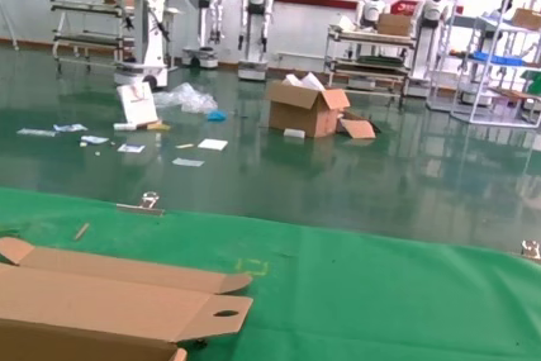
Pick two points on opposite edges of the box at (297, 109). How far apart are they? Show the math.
Physical span ≈ 57.2 cm
Edges: (271, 107), (337, 114)
Span in pixels = √((337 - 271)² + (114 - 107)²) = 66 px
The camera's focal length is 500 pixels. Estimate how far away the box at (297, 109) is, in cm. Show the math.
Depth = focal length × physical span / span in pixels = 500 × 57.2 / 66 = 433.3 cm
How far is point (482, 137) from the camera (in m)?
4.604
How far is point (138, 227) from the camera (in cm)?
69.3
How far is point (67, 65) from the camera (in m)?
5.709
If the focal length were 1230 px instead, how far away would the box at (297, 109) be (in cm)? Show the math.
Depth = focal length × physical span / span in pixels = 1230 × 57.2 / 66 = 1066.0 cm
